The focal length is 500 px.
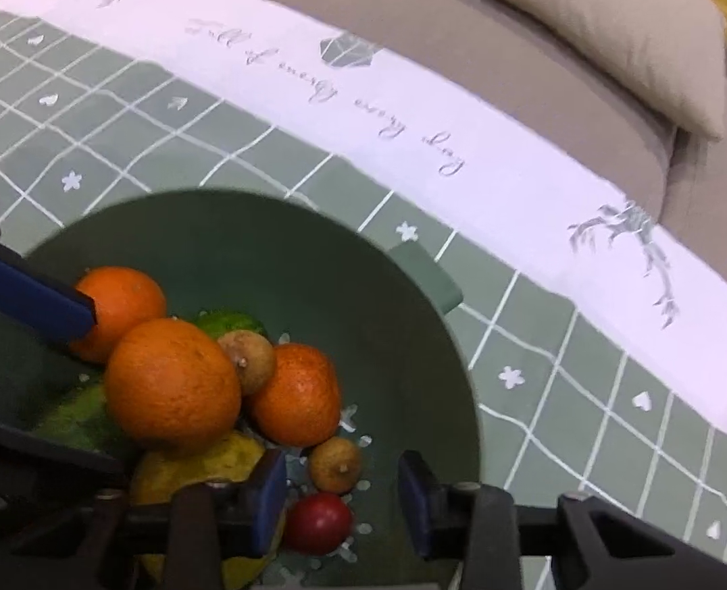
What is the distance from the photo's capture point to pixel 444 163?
344 mm

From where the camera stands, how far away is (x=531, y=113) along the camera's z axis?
16.14 inches

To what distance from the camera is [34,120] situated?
0.293 m

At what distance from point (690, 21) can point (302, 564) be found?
0.681 meters

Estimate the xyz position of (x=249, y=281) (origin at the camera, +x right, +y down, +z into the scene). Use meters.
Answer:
(-0.049, -0.006, 0.217)

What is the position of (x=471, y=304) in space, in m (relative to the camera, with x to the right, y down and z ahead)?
(0.062, 0.005, 0.288)

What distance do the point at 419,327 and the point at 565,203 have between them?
22.6 cm

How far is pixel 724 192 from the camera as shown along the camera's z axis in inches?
17.30

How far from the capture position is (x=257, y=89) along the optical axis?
0.347 m

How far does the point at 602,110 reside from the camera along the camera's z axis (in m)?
0.443

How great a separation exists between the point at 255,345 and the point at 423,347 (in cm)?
6.2

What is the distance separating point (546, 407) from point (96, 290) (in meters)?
0.232

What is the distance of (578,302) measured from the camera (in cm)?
30.8

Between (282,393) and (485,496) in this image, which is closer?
(485,496)

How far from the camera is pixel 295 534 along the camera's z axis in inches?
7.25

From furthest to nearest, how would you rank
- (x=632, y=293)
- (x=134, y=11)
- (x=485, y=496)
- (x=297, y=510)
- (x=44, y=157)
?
1. (x=134, y=11)
2. (x=632, y=293)
3. (x=44, y=157)
4. (x=297, y=510)
5. (x=485, y=496)

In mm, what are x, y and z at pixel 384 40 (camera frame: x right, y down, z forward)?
(21, -231, 418)

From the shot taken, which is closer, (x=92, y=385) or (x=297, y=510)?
(x=92, y=385)

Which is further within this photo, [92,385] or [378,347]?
[378,347]

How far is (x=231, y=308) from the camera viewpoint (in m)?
0.223

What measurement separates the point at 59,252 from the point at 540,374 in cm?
25.0

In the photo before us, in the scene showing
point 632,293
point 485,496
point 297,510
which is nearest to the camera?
point 485,496

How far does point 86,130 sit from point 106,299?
0.194m
